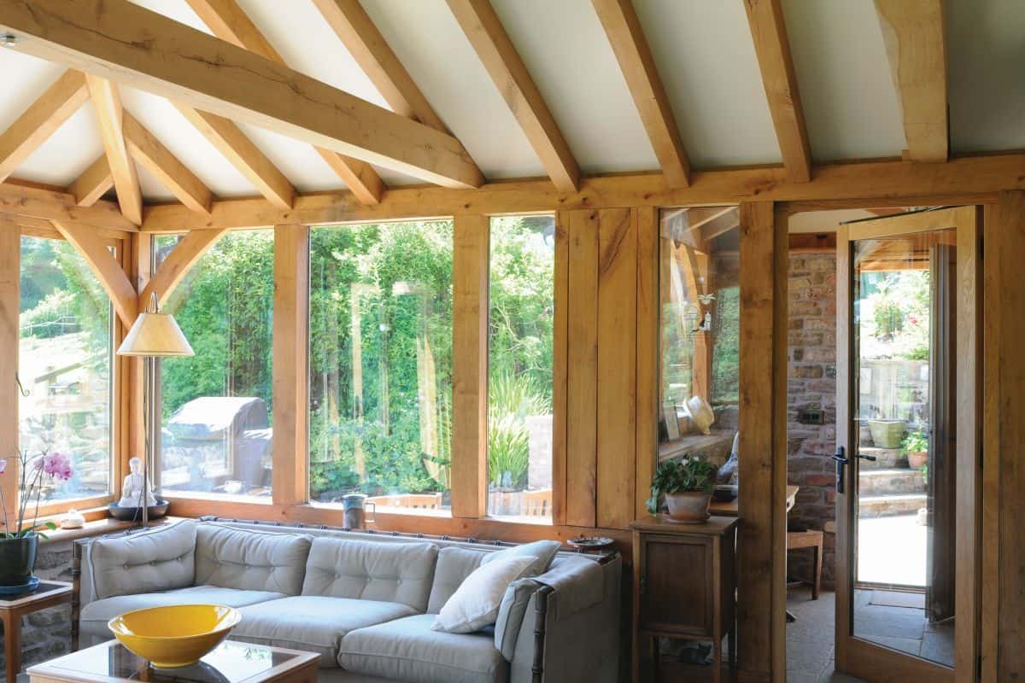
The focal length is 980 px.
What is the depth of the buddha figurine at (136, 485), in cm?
595.7
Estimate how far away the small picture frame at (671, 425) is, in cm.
503.9
